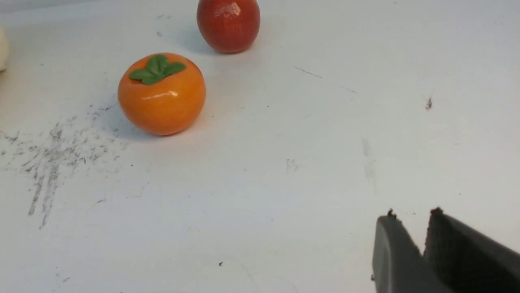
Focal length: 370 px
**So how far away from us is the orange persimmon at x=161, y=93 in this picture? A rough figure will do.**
approx. 13 inches

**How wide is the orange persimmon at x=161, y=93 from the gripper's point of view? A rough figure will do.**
approx. 3 inches

